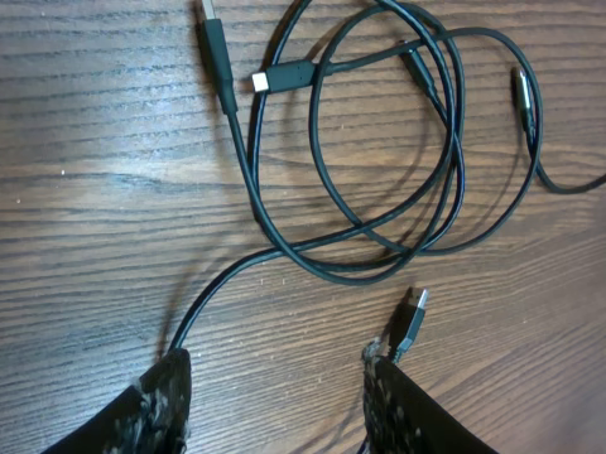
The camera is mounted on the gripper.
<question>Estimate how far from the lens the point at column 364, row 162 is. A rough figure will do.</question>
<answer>23 cm.</answer>
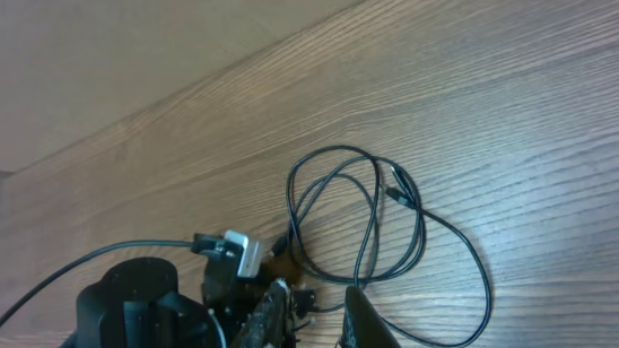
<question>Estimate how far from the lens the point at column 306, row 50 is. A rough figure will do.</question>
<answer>52 cm.</answer>
